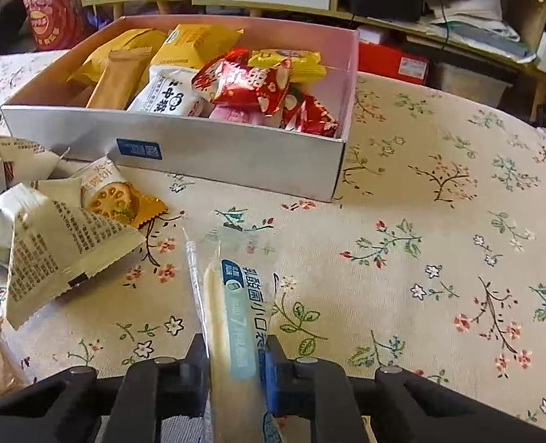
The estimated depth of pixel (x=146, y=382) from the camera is 0.078 m.
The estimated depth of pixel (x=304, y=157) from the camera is 0.213 m.
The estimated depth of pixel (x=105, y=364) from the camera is 0.156 m.
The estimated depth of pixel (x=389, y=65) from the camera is 0.944 m.
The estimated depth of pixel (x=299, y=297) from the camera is 0.188 m.
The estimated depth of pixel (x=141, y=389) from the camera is 0.074 m.
